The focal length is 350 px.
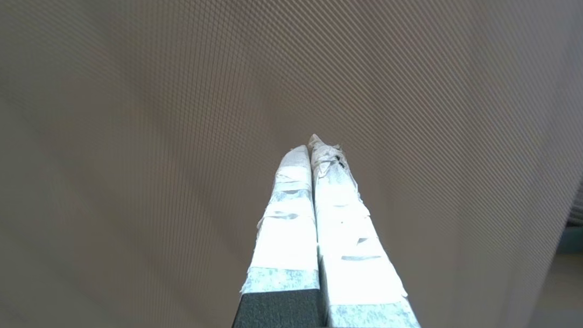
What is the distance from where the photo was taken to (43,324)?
581mm

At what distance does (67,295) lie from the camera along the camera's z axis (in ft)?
1.60

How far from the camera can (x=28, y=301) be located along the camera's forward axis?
52.4 centimetres

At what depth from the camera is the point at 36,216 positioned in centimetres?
37.0

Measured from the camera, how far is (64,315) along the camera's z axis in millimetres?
543

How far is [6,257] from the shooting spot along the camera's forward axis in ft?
1.43

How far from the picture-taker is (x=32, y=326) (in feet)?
1.94
